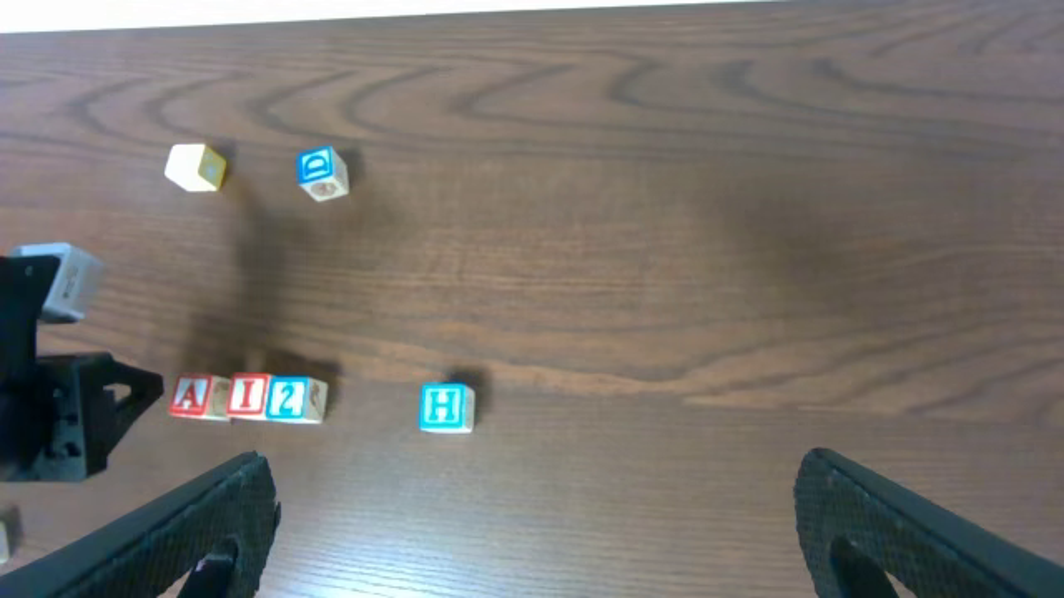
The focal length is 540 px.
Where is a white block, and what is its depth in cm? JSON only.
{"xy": [75, 283], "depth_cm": 30.5}
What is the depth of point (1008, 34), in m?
0.424
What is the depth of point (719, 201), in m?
0.413
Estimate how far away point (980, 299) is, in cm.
36.6
